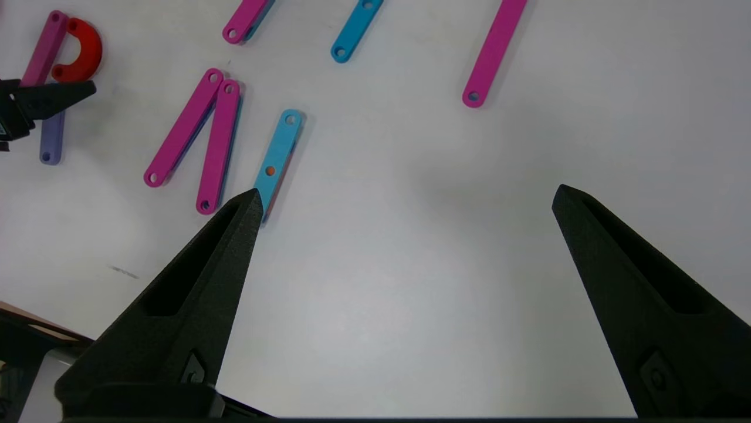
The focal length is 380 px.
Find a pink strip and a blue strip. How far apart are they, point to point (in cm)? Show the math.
Pink strip: pixel (165, 160), depth ≈ 36.5 cm
Blue strip: pixel (353, 30), depth ≈ 34.8 cm
Offset across the image ≈ 21.6 cm
Depth offset = 36.5 − 34.8 = 1.7 cm
Distance = √(offset across the image² + depth offset²) = √(21.6² + 1.7²) = 21.7 cm
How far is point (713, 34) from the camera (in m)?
0.32
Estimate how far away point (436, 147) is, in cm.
33.9
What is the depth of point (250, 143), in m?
0.36
